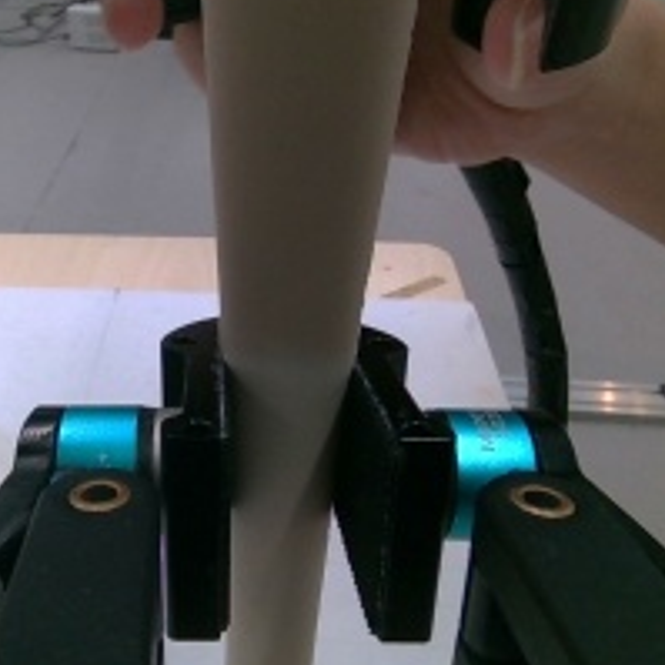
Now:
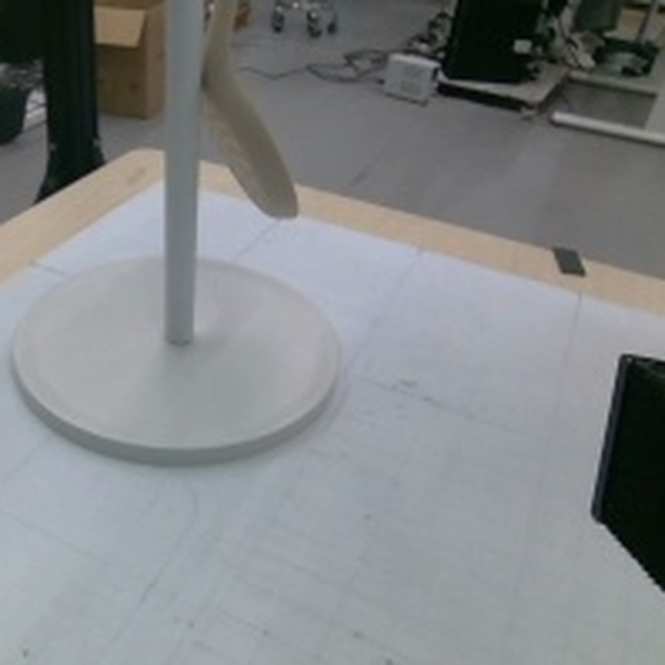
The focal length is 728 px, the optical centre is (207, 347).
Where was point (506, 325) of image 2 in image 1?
hidden
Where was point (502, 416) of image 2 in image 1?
hidden
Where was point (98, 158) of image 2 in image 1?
out of view
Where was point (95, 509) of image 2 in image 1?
out of view
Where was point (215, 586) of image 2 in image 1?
out of view
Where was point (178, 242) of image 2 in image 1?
out of view
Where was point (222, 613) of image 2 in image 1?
out of view
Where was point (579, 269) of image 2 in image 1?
hidden
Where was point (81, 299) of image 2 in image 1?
out of view
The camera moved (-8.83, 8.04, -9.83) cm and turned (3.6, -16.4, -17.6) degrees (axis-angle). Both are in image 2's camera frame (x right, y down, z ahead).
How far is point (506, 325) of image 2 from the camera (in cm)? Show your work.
In image 1: hidden, so can't triangulate
Estimated depth ≈ 52.7 cm
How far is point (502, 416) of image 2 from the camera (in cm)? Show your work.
In image 1: hidden, so can't triangulate
Estimated depth ≈ 44.6 cm
